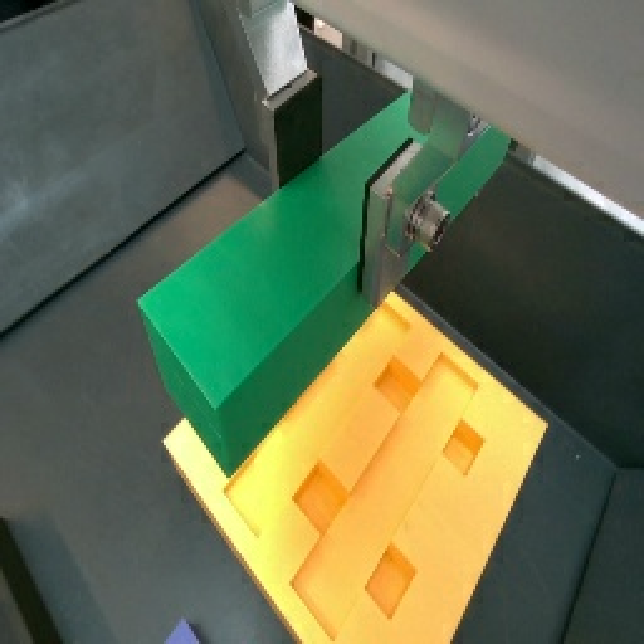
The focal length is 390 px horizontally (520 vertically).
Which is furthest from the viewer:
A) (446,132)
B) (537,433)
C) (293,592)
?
(537,433)

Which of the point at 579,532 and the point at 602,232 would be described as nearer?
the point at 602,232

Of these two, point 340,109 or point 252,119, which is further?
point 252,119

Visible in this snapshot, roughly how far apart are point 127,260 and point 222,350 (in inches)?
16.98

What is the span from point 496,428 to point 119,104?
504 millimetres

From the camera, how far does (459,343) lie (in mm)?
440

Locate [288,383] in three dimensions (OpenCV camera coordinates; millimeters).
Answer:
(-8, 14, 120)

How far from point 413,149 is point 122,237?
0.459 meters

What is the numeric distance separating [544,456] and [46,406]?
0.492m

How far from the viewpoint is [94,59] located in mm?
468

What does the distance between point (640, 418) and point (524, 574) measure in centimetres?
14.8

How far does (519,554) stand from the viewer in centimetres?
33.8

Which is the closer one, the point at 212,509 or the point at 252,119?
the point at 212,509

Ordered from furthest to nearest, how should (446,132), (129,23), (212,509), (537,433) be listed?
(129,23), (537,433), (212,509), (446,132)

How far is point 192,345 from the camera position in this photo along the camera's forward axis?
4.09 inches

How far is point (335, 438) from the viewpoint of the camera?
0.323m

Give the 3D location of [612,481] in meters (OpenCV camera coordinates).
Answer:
(0.285, 0.115, 0.372)

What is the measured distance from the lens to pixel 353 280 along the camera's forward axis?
0.409 ft

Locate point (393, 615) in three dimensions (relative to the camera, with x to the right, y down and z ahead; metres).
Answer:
(0.054, 0.151, 0.267)

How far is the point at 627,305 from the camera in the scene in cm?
31.7

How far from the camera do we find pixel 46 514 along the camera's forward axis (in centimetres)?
34.0

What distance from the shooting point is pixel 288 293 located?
0.374ft
